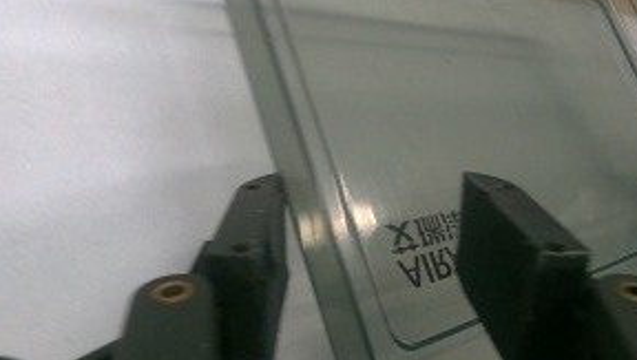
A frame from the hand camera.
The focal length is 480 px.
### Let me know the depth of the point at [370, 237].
Roughly 13 cm

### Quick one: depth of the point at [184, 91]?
Roughly 13 cm

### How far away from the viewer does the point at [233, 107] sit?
Roughly 13 cm

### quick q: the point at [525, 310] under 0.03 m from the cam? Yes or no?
No

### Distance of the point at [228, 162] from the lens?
Roughly 13 cm

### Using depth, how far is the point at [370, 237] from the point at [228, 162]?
Roughly 4 cm

